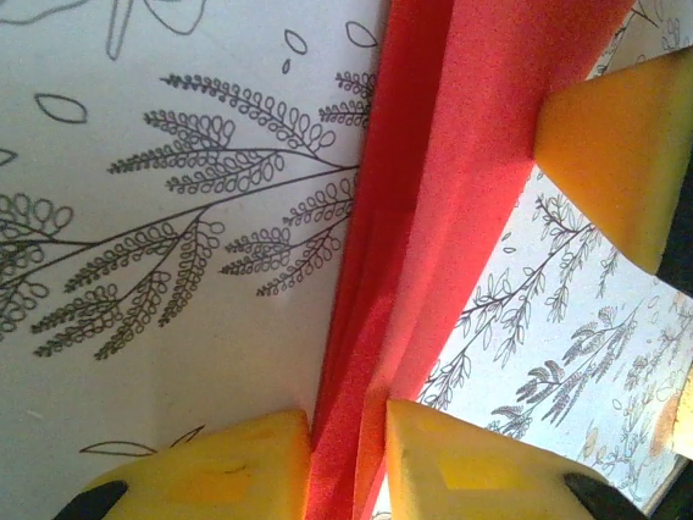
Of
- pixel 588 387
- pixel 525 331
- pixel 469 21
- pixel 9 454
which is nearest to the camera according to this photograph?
pixel 9 454

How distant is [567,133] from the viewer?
0.09 metres

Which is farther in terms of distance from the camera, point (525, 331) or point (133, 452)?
point (525, 331)

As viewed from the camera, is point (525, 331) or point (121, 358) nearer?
point (121, 358)

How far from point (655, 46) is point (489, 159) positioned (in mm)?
94

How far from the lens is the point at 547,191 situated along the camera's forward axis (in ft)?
0.42

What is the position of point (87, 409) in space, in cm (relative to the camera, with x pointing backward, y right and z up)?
(-6.6, -3.7, -2.1)

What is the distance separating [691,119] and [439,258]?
1.91 inches

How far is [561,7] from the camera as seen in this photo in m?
0.10

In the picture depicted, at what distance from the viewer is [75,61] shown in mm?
55

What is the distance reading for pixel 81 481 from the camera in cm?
6.8

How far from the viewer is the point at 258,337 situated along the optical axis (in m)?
0.08

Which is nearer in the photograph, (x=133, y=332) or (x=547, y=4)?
(x=133, y=332)

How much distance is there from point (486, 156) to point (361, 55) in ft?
0.12

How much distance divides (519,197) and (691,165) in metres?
0.05

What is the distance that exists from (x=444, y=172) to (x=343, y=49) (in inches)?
1.21

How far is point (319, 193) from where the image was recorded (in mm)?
82

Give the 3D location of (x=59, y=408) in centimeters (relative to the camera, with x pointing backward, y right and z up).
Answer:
(-6.4, -3.9, -2.0)

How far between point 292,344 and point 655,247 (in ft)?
0.21

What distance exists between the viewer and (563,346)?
0.525ft

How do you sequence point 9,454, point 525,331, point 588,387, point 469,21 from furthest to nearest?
point 588,387
point 525,331
point 469,21
point 9,454

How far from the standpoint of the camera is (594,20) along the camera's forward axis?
118mm

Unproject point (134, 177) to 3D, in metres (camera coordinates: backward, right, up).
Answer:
(-0.062, -0.028, 0.011)
